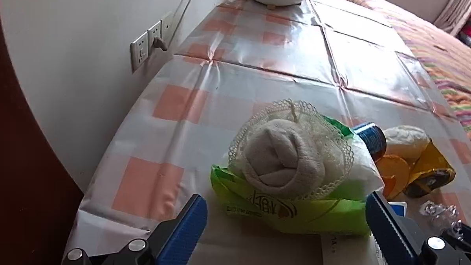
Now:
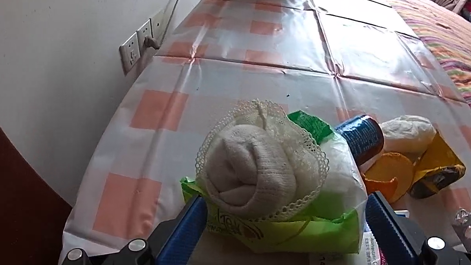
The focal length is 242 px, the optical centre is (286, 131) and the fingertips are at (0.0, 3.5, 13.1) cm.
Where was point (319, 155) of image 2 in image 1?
[345, 148]
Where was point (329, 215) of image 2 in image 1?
[353, 198]
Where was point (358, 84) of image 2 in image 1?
[360, 97]
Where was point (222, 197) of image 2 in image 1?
[261, 179]
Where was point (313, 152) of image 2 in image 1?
[340, 146]
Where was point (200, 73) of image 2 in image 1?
[219, 74]
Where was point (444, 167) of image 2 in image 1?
[437, 170]
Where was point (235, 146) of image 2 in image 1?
[278, 135]
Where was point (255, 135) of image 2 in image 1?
[293, 128]
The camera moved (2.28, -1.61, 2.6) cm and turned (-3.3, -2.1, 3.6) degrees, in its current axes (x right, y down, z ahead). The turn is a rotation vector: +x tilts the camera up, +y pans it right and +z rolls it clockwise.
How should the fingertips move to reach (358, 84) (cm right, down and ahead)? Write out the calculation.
In image 1: (360, 97)
Lens distortion: small
Corrected for the turn = (360, 97) rotated by (3.3, 2.1, -3.6) degrees = (368, 77)
Shift in x = 368 - 358 = 10 px
Pixels from centre = 368 - 286 = 82 px
Depth = (focal length * move right - pixels from centre * move ahead) / shift = (242 * 2.28 - 82 * 2.6) / 10 = (551.76 - 213.2) / 10 = 338.56 / 10 = 33.9 cm
Right of the camera ~ 10.6 cm
Down from the camera ~ -6.8 cm
From the fingertips = (right, down, depth) - fingertips = (10.6, -6.8, 33.9) - (0.0, 3.5, 13.1) = (10.6, -10.3, 20.8) cm
Between the fingers? no
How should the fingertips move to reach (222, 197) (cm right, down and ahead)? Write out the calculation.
In image 1: (261, 179)
Lens distortion: too large to triangulate
Depth by eye ~ 12.0 cm
Right of the camera ~ -3.4 cm
Down from the camera ~ 3.5 cm
From the fingertips = (right, down, depth) - fingertips = (-3.4, 3.5, 12.0) - (0.0, 3.5, 13.1) = (-3.4, 0.0, -1.1) cm
Between the fingers? maybe
